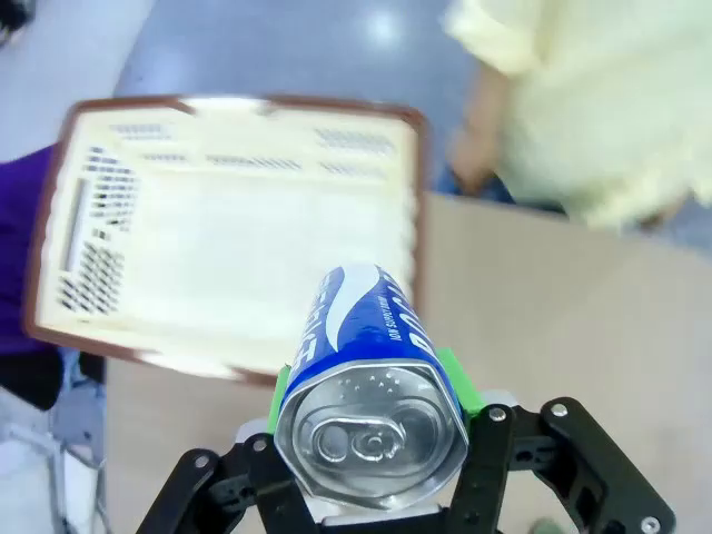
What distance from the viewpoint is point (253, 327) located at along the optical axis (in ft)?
1.697

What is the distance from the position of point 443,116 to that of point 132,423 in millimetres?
1482

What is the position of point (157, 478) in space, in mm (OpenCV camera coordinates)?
(-292, 302, 488)

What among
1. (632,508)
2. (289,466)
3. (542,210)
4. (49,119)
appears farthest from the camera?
(49,119)

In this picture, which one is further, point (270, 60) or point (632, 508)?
point (270, 60)

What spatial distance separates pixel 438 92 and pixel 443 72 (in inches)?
4.43

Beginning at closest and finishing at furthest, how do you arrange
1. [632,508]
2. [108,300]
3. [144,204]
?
[632,508]
[108,300]
[144,204]

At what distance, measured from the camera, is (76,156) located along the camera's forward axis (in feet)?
1.176

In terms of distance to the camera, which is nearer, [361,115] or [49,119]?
[361,115]

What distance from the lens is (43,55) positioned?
4.904 feet

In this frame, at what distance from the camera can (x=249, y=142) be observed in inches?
16.95

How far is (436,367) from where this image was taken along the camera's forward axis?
110 millimetres

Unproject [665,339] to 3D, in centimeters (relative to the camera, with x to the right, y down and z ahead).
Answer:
(52.8, 11.4, 53.9)

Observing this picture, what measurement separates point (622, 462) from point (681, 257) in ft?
2.330

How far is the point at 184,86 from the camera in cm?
150.9

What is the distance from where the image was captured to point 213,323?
20.31 inches

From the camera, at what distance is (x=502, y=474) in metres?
0.088

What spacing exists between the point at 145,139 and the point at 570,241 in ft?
1.992

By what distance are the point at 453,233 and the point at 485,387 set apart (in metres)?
0.220

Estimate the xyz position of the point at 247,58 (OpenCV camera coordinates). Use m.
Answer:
(-0.473, -0.931, 1.535)

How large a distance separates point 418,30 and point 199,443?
1.781 meters

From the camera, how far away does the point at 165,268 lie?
20.59 inches

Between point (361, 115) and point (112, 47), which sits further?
point (112, 47)
